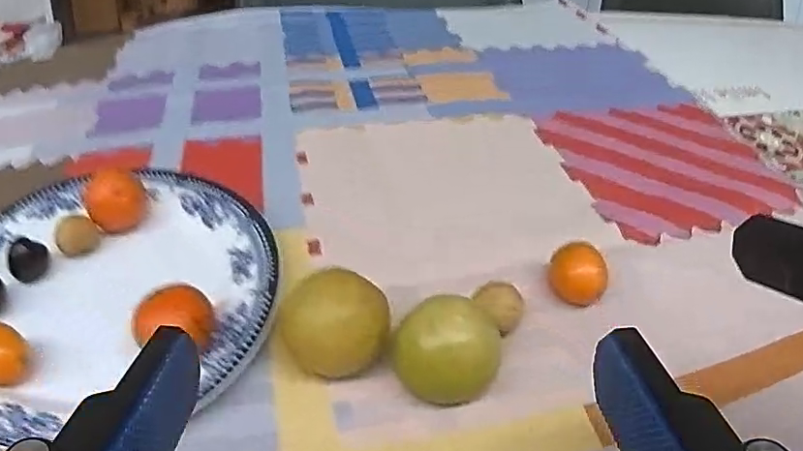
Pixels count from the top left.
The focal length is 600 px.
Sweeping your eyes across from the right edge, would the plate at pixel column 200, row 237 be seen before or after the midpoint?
after
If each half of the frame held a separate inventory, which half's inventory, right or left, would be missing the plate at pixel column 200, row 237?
right
